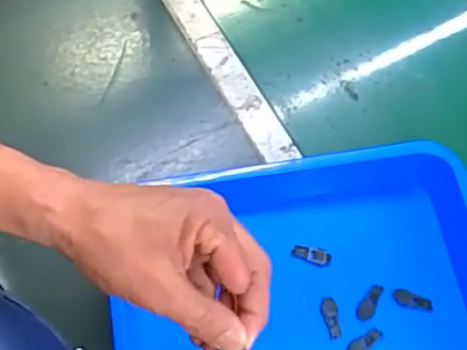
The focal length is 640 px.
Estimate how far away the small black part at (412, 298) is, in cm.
62.0
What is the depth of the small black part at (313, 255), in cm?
63.5
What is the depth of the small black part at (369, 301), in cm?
61.7
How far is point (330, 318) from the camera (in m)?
0.611
